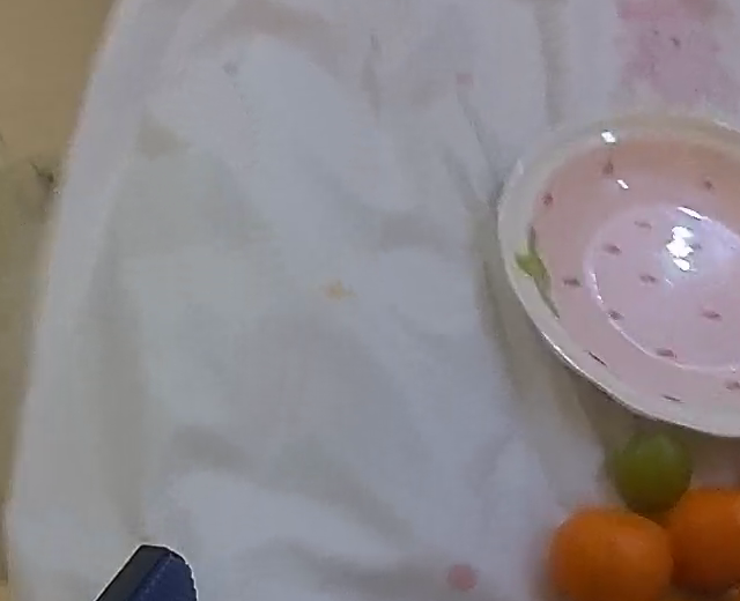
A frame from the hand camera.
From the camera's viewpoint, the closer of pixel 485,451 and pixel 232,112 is pixel 485,451.
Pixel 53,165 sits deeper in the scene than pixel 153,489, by seventy centimetres.
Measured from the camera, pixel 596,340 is thirty-one centimetres away.
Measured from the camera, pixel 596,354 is thirty centimetres away.
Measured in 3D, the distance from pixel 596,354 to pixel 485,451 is seven centimetres.
